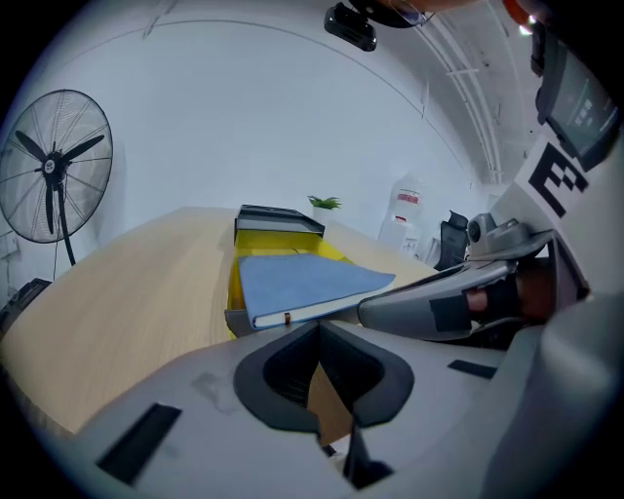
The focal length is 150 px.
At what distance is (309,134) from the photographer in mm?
809

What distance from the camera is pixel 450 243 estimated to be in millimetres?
1238

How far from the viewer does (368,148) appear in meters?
1.00

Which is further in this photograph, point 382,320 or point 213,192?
point 213,192

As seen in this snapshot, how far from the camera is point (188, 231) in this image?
355mm

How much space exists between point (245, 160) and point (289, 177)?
0.943ft

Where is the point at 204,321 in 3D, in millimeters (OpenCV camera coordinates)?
(-125, 82, 134)

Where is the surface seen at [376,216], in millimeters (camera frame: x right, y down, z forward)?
(575, -300, 1302)

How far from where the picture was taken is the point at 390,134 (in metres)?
1.02

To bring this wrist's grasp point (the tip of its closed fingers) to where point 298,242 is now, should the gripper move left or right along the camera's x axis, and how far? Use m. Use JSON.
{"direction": "left", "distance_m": 0.047}

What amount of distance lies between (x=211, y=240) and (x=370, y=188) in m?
1.20

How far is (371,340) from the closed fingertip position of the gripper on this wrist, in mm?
45

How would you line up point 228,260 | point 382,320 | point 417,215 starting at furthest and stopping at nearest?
point 417,215 → point 228,260 → point 382,320

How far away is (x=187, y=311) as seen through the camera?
137 millimetres

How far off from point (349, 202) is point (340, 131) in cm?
53.6

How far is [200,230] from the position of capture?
37.8 centimetres

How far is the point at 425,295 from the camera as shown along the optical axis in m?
0.07

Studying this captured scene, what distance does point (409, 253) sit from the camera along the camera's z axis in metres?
1.28

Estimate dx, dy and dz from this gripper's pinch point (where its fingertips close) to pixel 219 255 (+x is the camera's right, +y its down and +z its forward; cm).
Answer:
(-20.4, -3.9, 16.2)

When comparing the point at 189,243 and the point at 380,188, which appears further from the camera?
the point at 380,188

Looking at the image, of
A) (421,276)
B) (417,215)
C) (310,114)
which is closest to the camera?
(421,276)

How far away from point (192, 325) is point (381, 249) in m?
0.59

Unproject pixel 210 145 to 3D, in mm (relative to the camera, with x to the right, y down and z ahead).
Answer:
(-588, -579, 619)

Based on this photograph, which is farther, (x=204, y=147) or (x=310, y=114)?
(x=310, y=114)

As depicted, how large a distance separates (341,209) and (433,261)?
2.18 m

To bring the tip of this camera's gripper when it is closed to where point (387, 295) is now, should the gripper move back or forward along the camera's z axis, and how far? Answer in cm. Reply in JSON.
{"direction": "back", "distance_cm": 2.2}

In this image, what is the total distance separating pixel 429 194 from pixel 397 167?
30.74 inches
